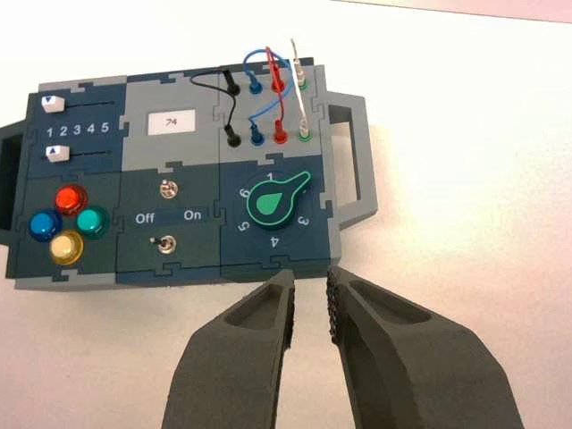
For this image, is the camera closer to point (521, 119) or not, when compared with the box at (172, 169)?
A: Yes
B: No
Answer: B
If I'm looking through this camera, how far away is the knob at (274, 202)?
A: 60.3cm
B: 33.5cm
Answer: B
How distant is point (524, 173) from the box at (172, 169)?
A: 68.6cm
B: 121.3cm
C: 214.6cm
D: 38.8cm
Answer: D
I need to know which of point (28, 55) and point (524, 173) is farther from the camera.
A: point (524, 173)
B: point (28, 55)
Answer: B
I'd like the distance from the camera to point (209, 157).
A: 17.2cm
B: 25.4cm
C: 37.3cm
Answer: C
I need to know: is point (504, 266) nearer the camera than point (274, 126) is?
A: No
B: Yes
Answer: A
